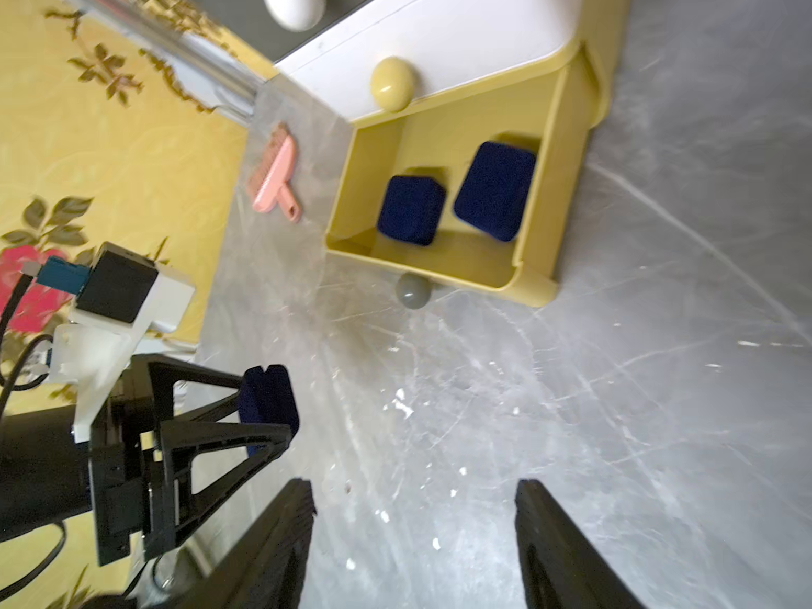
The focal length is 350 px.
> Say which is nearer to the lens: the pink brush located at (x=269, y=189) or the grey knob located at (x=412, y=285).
the grey knob
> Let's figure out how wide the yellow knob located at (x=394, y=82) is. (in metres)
around 0.03 metres
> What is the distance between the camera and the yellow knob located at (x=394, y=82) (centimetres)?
around 22 centimetres
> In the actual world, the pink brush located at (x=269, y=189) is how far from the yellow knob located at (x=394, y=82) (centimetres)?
around 41 centimetres
